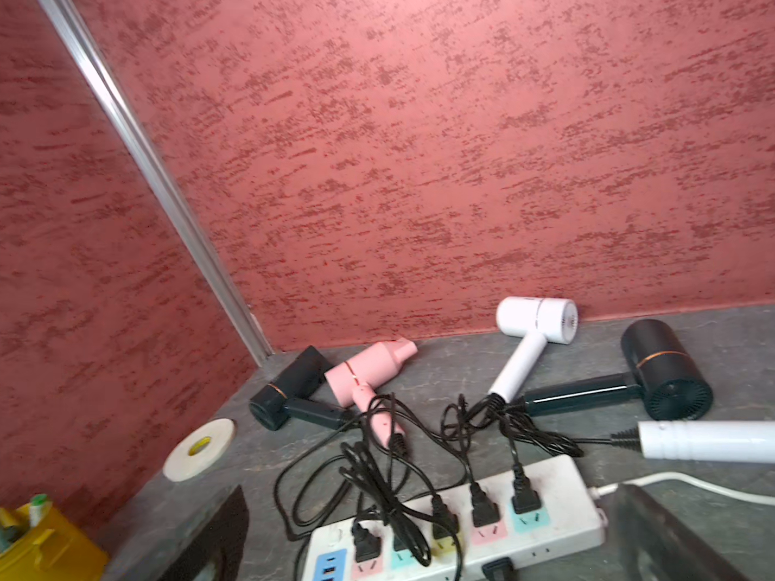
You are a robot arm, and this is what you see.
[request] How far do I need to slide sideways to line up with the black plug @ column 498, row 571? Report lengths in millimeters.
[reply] right by 60mm
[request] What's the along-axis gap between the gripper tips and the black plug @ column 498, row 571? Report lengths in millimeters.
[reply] 126mm
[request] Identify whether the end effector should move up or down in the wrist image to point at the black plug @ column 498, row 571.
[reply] down
